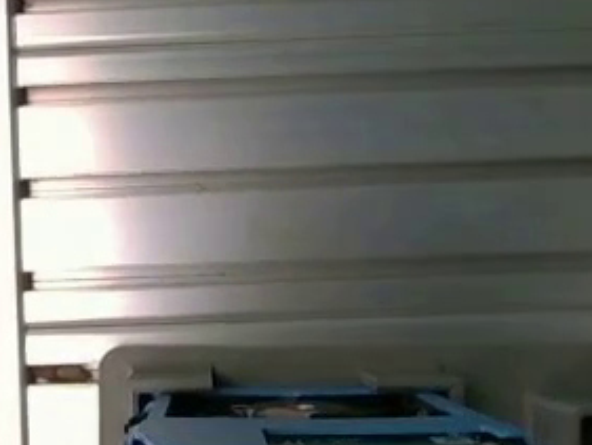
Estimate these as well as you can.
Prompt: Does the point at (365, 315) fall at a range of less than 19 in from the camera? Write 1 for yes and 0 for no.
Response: 1

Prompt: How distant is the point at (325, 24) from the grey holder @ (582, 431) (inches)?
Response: 7.8 in

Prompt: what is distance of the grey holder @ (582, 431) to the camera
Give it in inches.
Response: 13.6 in

